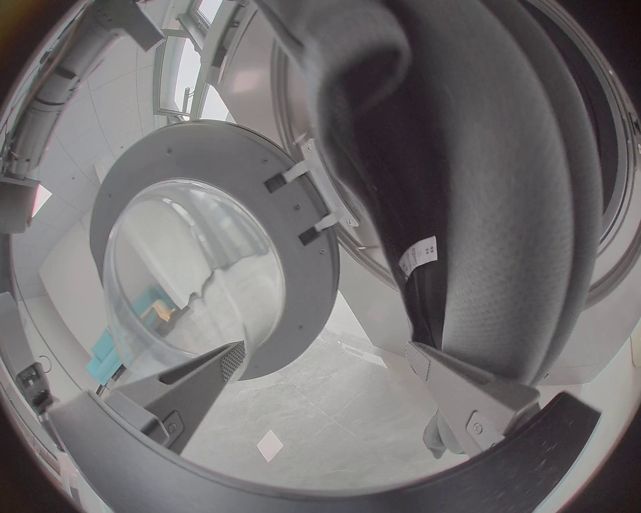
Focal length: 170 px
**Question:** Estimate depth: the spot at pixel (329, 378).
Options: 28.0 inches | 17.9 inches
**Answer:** 17.9 inches

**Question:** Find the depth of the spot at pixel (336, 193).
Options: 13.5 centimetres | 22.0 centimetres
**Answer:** 22.0 centimetres

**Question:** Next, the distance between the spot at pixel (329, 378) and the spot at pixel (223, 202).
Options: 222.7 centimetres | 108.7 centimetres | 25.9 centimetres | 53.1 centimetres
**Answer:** 53.1 centimetres

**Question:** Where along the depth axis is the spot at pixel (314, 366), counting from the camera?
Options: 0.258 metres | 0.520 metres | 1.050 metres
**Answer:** 0.520 metres

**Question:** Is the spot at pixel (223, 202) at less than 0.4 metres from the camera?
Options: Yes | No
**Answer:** Yes

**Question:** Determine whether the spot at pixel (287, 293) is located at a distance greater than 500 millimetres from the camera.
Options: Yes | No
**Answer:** No

